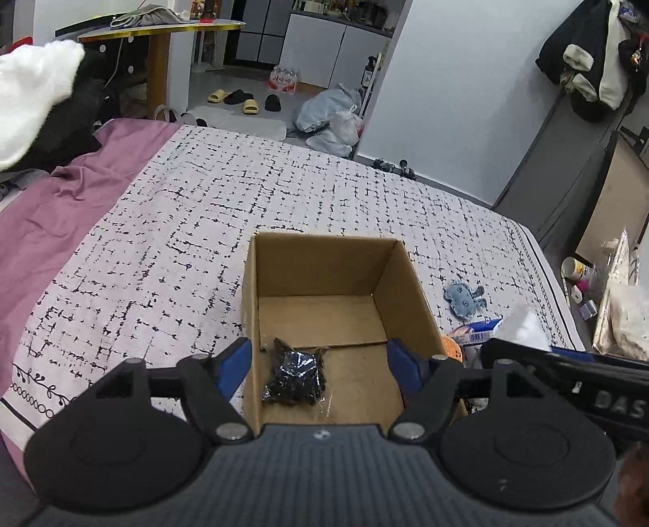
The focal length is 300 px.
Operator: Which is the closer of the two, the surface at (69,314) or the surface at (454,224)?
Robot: The surface at (69,314)
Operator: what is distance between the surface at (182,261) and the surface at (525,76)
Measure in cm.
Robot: 168.7 centimeters
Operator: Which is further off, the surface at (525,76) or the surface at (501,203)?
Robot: The surface at (501,203)
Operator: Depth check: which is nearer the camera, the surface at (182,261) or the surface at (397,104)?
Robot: The surface at (182,261)
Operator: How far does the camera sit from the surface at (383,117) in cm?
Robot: 138.9 centimeters
